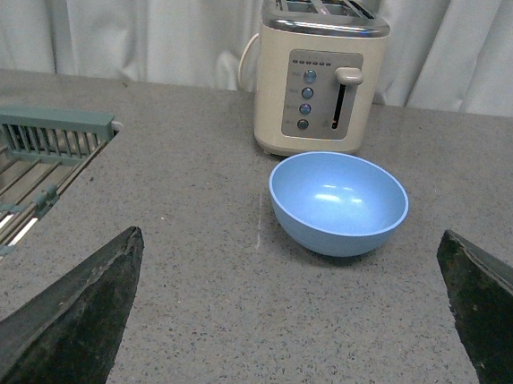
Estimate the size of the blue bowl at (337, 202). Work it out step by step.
Real span: about 13.1 cm
Opposite edges: (272, 204), (407, 204)
Span in the image = 407 - 272 = 135 px
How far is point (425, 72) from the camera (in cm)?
64.6
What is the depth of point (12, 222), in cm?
41.2
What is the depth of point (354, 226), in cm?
38.7
